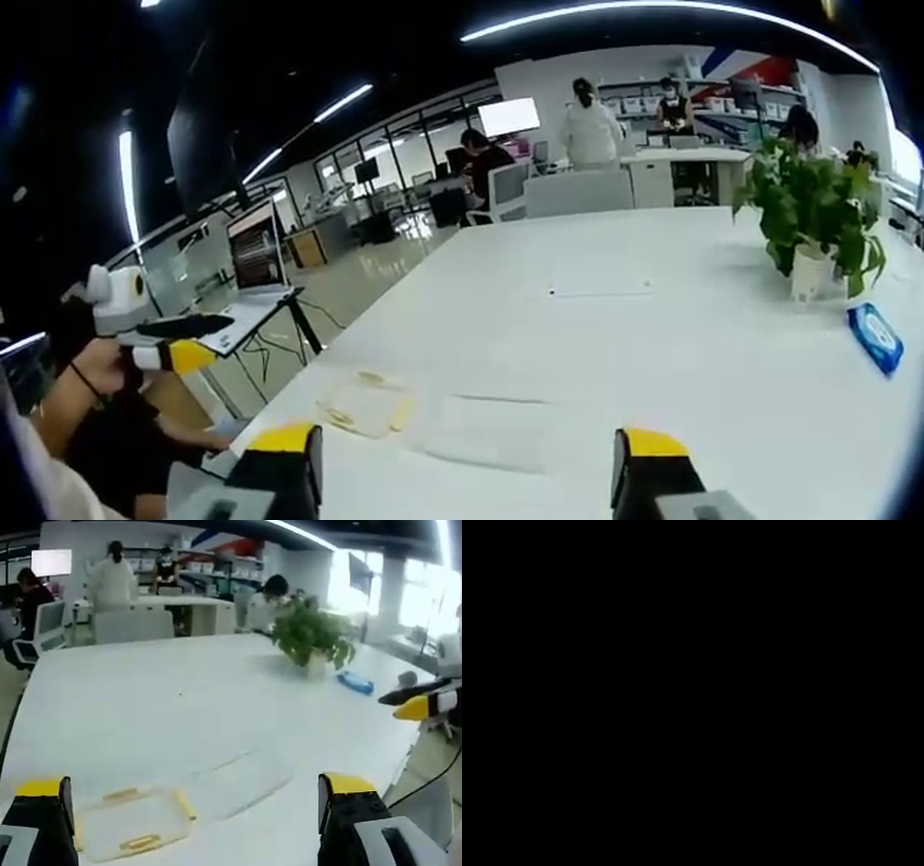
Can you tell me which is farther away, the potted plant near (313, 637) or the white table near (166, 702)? potted plant
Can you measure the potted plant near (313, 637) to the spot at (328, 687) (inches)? 8.1
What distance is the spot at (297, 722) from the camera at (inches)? 24.9
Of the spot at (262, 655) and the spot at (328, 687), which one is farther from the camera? spot at (262, 655)
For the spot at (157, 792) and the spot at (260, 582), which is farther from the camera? spot at (260, 582)
